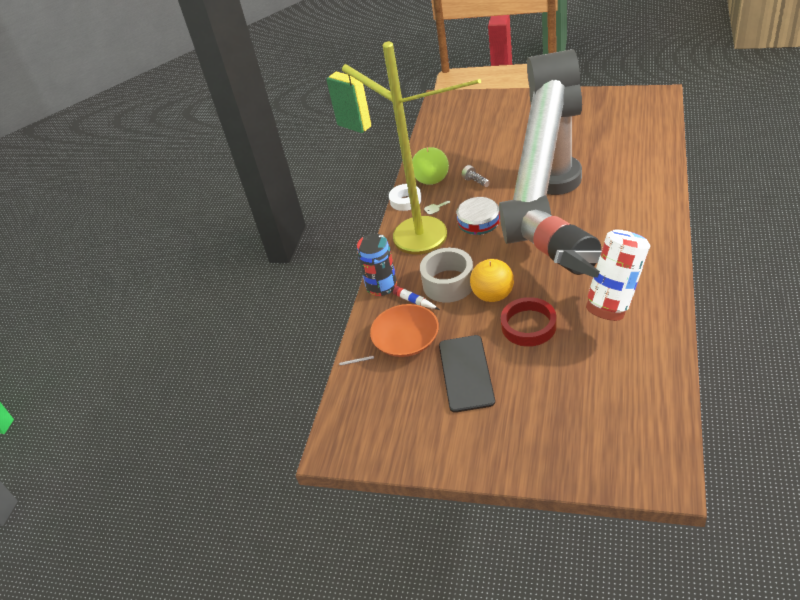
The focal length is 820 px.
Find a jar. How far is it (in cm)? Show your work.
Location: (617, 274)
Edge pixels: (602, 318), (630, 233)
Size in pixels = √((630 − 602)² + (318 − 233)²) = 89 px
True size ≈ 14.2 cm
Distance from the camera = focal length × true size ÷ size in pixels = 820 × 14.2 ÷ 89 = 130.8 cm
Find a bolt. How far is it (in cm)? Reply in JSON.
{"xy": [473, 175], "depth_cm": 172.7}
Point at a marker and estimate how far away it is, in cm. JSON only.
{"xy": [413, 297], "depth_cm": 149.8}
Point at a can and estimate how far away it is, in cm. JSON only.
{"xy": [478, 216], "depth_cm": 160.5}
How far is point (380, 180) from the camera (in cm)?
331.9
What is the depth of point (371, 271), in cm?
148.6
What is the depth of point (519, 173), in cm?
151.5
